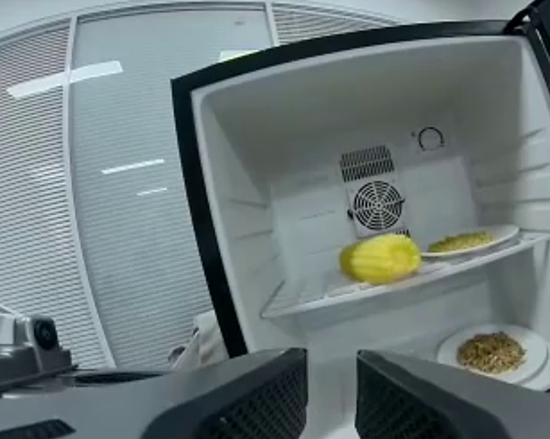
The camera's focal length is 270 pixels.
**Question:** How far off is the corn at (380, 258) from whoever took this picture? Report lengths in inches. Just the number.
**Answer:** 9.5

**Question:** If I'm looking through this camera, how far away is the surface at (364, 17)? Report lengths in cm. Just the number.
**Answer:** 156.4

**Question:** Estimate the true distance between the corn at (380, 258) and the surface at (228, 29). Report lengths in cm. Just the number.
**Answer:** 162.4

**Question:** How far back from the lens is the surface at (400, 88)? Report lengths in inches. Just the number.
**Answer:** 11.8

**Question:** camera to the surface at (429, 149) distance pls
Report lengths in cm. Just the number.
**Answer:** 39.7

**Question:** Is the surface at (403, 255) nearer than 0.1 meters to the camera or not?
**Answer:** nope

